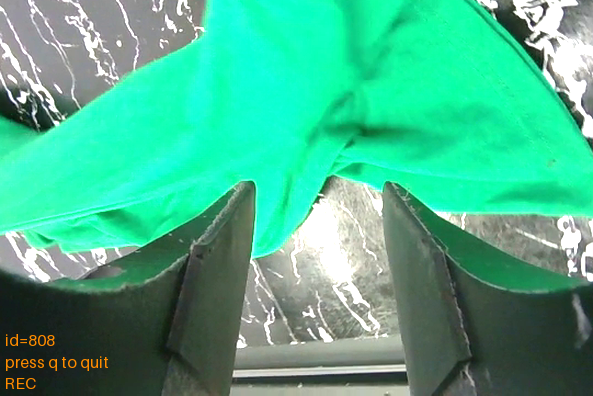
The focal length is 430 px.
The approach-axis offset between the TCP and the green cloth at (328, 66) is 11.2 centimeters.
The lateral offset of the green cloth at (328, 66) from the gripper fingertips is 0.6 centimeters to the right.
